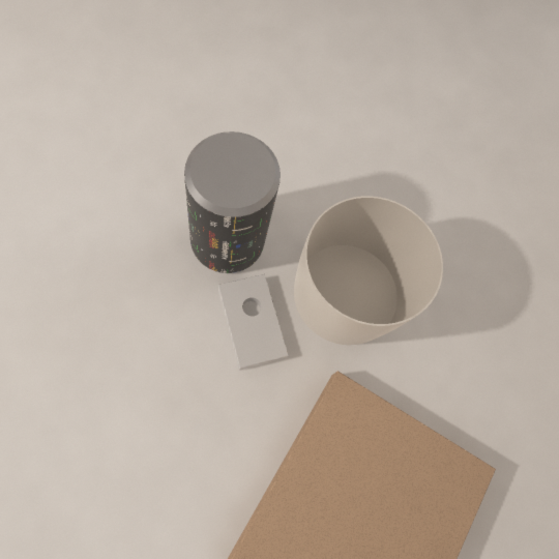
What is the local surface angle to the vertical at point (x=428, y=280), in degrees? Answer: 2
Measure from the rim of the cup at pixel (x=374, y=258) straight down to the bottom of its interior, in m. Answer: 0.08
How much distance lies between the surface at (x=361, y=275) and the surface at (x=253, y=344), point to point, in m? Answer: 0.12
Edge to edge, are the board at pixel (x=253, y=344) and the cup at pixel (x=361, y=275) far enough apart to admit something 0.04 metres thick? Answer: no
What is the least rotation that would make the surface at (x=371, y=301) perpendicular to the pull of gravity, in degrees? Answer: 0
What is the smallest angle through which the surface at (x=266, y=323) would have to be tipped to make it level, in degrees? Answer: 0
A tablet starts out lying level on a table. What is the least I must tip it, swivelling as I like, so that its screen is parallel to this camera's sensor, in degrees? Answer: 20
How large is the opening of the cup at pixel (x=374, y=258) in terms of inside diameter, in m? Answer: 0.10
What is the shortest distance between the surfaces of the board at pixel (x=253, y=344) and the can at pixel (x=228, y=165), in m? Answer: 0.01
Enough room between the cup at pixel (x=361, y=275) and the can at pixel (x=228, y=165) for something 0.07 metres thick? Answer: no
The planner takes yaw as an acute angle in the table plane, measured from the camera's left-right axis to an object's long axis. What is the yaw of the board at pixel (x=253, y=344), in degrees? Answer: 74
